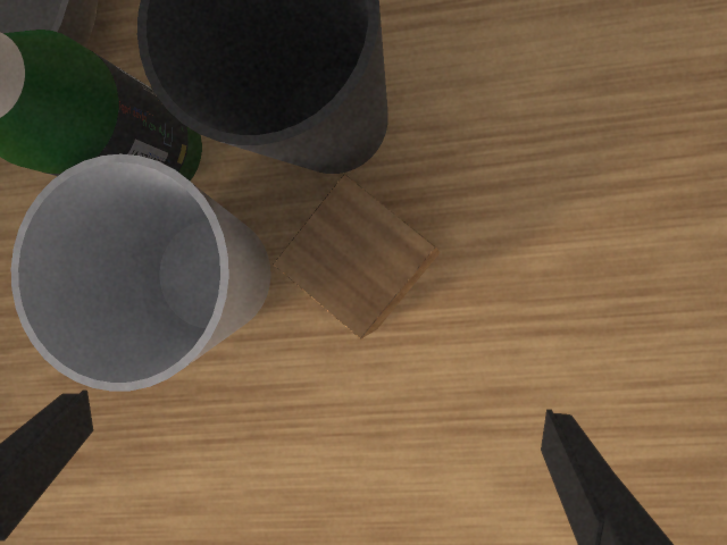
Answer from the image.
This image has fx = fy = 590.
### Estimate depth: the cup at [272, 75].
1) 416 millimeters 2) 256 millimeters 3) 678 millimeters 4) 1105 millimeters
2) 256 millimeters

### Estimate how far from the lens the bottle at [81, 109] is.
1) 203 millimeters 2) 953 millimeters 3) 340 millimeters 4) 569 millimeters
1) 203 millimeters

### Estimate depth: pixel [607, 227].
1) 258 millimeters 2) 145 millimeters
1) 258 millimeters

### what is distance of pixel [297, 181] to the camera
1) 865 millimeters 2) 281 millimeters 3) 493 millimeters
2) 281 millimeters

